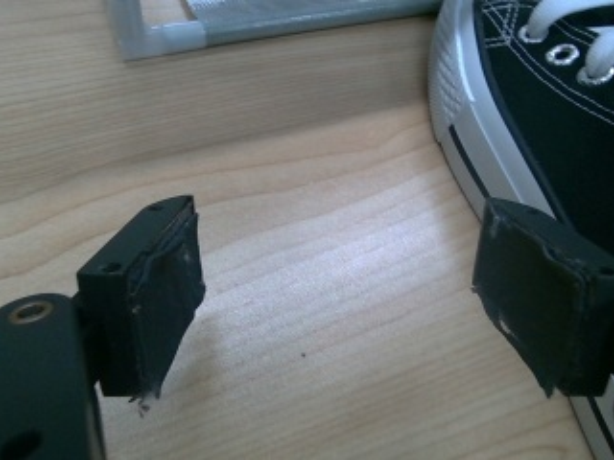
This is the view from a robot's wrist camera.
Q: How far is the point at (156, 298) from me, looking through this camera in m?
A: 0.080
Q: The point at (524, 85) to the point at (91, 100), how far in m?
A: 0.163
Q: What's the distance from my viewpoint to the point at (520, 112) in m?
A: 0.145
Q: Is the point at (524, 85) located more distant from the camera compared to the point at (526, 336)? (Y/N)
A: Y.
